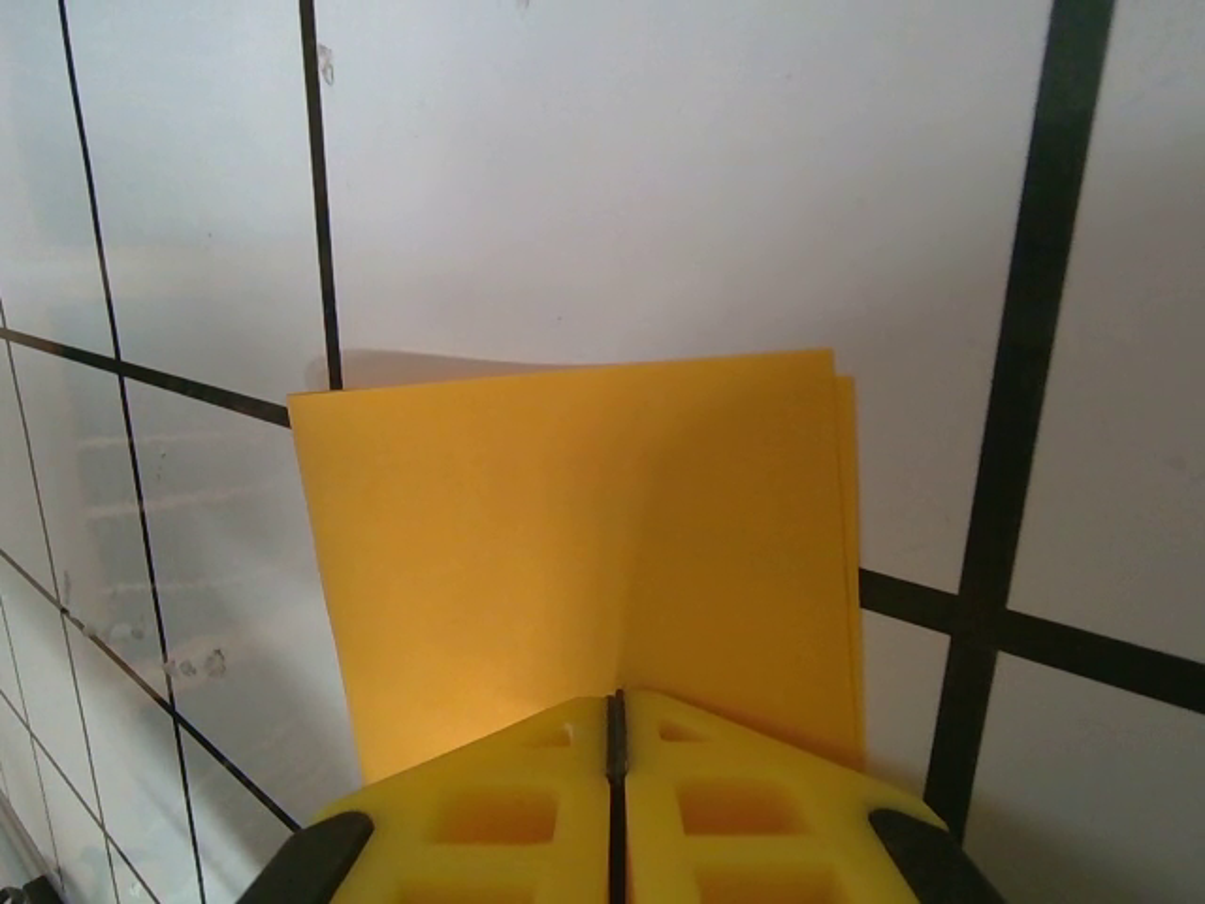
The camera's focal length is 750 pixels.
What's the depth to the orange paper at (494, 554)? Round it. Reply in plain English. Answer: From the lens, the orange paper at (494, 554) is about 4 inches away.
